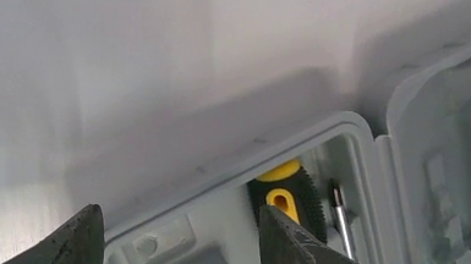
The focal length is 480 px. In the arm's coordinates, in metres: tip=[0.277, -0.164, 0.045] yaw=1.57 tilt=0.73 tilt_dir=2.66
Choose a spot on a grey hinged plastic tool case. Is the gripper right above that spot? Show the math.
Grey hinged plastic tool case: pixel (456, 179)
Spot straight below the gripper: (148, 189)
Error right in the image ≈ 0.159 m
Error up in the image ≈ -0.014 m (measured in the arm's xy plane; from this camera angle, the point appears above the landing spot)
Image right, in the arm's axes = (cos(yaw), sin(yaw)) = (cos(1.57), sin(1.57)) = (0.001, 1.000)
Image up, in the arm's axes = (-sin(yaw), cos(yaw)) = (-1.000, 0.001)
Move = error right × image right + error up × image up = 0.159 × (0.001, 1.000) + (-0.014) × (-1.000, 0.001) = (0.014, 0.159) m
New position = tip + move = (0.277, -0.164) + (0.014, 0.159) = (0.291, -0.005) m
Distance to move = √(0.014² + 0.159²) = 0.160 m
Lined up (within 0.02 m)? 0.160 ≥ 0.02, so no
